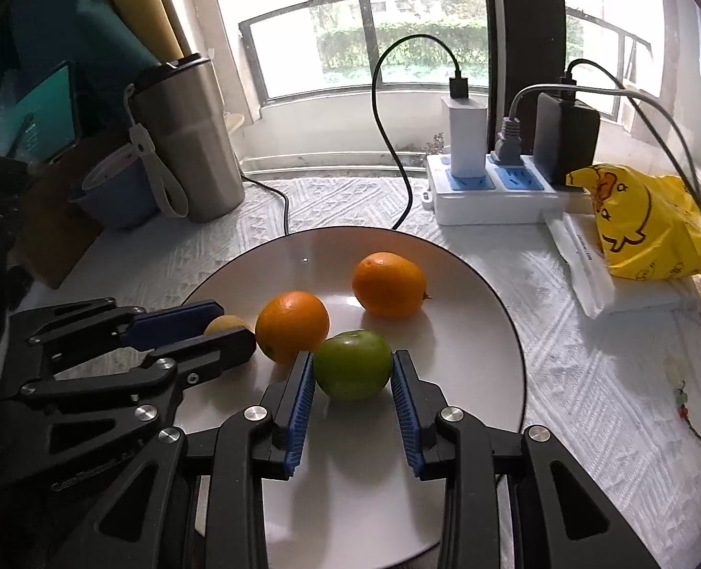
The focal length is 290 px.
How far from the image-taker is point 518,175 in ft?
0.631

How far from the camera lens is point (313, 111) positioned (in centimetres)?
153.1

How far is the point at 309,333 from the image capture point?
0.433 feet

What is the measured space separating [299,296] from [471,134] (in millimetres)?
160

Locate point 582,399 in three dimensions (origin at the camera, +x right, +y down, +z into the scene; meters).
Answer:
(0.116, 0.058, 0.105)

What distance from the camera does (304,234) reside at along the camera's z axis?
0.178m

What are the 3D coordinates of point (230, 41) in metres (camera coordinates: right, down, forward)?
(-0.695, -1.401, 1.155)

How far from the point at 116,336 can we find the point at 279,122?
6.151 ft

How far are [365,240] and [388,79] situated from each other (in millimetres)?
1685

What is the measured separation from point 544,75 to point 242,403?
0.353 meters

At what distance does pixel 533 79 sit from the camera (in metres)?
0.187

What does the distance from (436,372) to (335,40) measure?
1.811 meters

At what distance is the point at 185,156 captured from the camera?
0.689ft

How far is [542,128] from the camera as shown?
168 millimetres

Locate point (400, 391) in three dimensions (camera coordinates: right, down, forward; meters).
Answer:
(0.017, 0.037, 0.095)

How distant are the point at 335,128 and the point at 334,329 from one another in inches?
67.22

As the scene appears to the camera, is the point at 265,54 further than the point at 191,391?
Yes

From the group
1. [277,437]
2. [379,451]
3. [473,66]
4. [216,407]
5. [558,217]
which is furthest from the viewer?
[473,66]

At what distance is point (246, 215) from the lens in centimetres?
26.2

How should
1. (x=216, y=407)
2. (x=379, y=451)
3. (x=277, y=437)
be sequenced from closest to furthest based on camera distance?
1. (x=277, y=437)
2. (x=379, y=451)
3. (x=216, y=407)

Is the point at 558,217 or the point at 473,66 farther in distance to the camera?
the point at 473,66

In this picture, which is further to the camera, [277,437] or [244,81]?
[244,81]

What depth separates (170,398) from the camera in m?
0.082
